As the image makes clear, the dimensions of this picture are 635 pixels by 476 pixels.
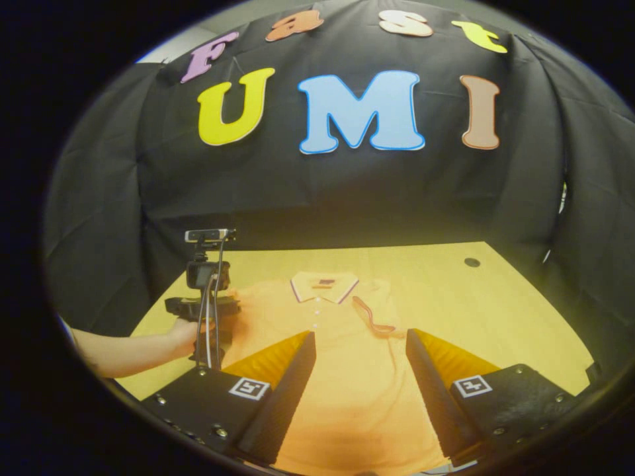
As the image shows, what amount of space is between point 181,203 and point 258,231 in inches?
13.88

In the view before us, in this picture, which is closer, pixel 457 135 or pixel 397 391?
pixel 397 391

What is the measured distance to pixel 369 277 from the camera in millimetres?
544

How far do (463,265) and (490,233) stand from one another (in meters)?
0.236

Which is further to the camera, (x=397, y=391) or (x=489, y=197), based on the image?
(x=489, y=197)

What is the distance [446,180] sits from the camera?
532 millimetres

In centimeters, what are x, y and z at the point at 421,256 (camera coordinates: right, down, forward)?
(32.4, 6.5, 60.6)

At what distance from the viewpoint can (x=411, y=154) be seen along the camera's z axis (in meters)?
0.510

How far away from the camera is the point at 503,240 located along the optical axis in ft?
1.820

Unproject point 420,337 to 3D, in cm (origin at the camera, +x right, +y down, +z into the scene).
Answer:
(6.8, 7.9, 11.7)

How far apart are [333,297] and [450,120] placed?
63.8 cm

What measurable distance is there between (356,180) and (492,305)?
0.534 meters

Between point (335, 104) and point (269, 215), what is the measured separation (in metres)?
0.436

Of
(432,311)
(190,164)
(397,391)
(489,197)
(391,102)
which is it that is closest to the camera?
(397,391)

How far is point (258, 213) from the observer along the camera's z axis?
2.241 feet

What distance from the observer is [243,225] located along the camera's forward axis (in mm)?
713

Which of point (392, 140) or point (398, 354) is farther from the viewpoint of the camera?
point (392, 140)

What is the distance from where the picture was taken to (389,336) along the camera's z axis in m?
0.340

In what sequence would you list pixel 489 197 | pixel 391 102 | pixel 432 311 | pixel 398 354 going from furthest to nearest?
1. pixel 489 197
2. pixel 391 102
3. pixel 432 311
4. pixel 398 354

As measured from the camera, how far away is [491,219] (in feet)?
1.854

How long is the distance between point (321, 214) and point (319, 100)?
40.0 centimetres

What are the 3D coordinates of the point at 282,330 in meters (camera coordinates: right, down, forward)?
(-0.081, 0.212, 0.395)

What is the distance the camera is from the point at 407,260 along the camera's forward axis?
596 mm
